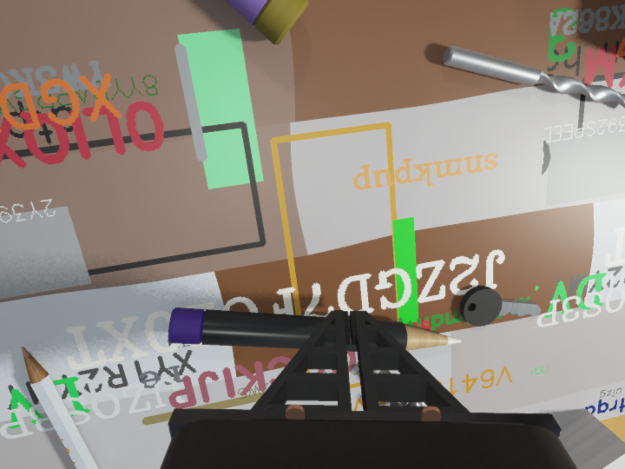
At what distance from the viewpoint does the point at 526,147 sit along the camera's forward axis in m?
0.164

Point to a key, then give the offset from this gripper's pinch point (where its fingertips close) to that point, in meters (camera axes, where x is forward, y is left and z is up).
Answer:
(491, 307), offset (0.019, -0.064, 0.000)

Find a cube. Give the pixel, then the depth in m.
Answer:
[592,443], 0.197 m

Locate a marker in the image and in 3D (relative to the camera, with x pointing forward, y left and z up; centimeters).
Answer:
(276,330), at (15.5, 1.4, -3.6)

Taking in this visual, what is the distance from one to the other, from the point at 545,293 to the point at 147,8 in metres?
0.195

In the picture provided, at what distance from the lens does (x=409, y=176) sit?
0.521 feet

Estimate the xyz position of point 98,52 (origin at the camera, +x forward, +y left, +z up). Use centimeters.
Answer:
(13.0, 6.8, 5.8)

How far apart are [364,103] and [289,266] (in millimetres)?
68

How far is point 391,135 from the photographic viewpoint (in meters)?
0.153

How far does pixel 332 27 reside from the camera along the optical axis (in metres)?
0.139

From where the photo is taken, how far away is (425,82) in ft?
0.491

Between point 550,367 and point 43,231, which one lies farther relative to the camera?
point 550,367

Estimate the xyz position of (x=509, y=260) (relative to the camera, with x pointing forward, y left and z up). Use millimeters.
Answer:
(178, -86, -12)

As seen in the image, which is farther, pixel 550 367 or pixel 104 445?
pixel 550 367

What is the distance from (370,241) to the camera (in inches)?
6.46

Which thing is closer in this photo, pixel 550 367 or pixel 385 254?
pixel 385 254

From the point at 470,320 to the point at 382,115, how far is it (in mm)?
97

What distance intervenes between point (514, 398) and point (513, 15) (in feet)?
0.562

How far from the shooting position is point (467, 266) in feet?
0.574

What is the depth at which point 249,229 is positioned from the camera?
0.154 m
